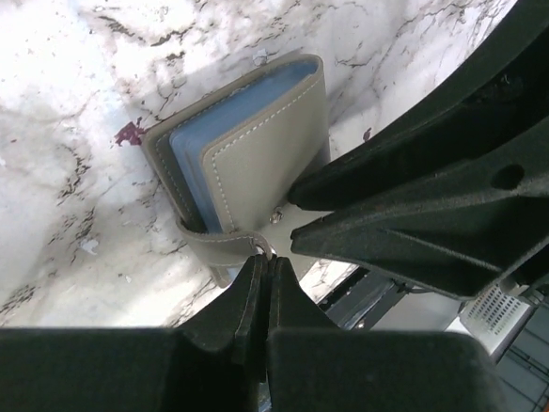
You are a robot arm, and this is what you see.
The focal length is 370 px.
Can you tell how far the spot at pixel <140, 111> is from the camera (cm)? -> 13.2 cm.
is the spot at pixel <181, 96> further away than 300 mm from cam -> No.
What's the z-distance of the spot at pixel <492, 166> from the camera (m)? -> 0.111 m.
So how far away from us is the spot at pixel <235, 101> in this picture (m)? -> 0.145 m.
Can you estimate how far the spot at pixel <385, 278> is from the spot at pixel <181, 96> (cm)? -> 32.8 cm.
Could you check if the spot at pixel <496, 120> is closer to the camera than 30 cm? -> Yes.
